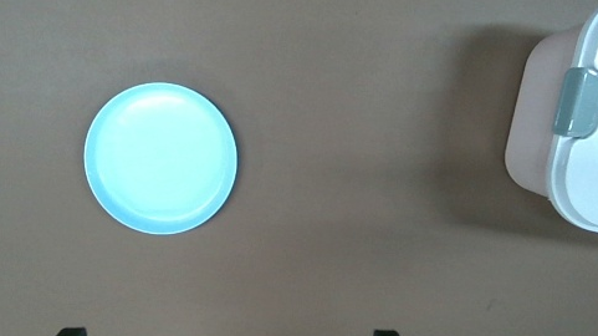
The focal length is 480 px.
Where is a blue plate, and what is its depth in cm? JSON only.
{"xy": [161, 149], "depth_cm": 59.9}
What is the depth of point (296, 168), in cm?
61.0
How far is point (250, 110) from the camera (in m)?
0.598
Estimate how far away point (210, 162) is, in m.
0.600
